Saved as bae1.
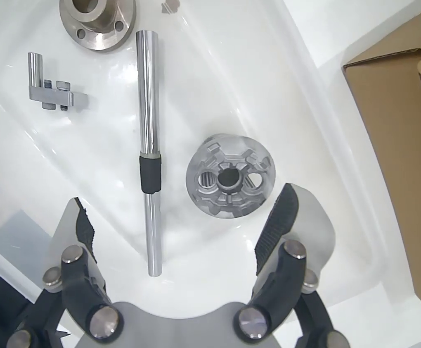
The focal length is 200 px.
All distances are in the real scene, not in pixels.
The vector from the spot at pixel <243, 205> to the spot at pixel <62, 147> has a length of 18.6 cm.
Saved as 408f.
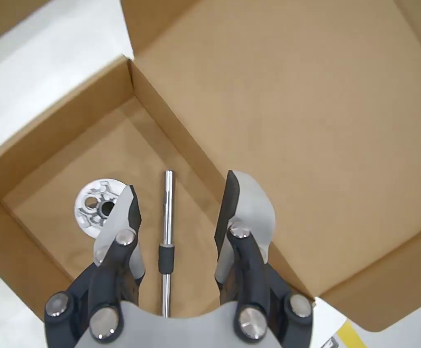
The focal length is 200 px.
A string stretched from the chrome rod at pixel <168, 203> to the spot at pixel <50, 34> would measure 26.0 cm.
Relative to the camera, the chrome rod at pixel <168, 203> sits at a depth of 23.5 cm.
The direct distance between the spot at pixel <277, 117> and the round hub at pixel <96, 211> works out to 22.2 cm.
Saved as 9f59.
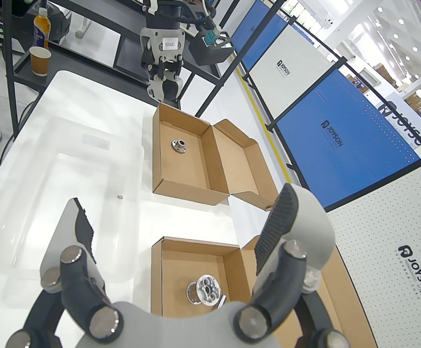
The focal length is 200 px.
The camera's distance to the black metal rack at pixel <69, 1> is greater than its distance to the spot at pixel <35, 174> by 12.3 cm.
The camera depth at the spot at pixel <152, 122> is 61.9 cm.
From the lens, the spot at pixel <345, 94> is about 230.5 cm away.
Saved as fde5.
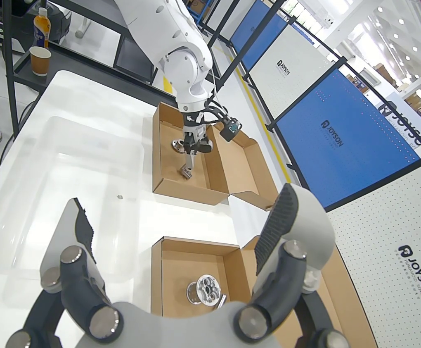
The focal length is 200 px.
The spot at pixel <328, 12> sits 350.1 cm from the camera.
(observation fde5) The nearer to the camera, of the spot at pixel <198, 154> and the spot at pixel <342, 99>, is the spot at pixel <198, 154>.
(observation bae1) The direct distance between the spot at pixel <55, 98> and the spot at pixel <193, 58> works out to 12.4 cm.
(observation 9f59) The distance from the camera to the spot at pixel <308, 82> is 268.6 cm.
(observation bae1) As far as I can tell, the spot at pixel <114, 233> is 22.1 cm from the camera.
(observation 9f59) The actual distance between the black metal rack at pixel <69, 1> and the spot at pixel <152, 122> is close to 40.7 cm.
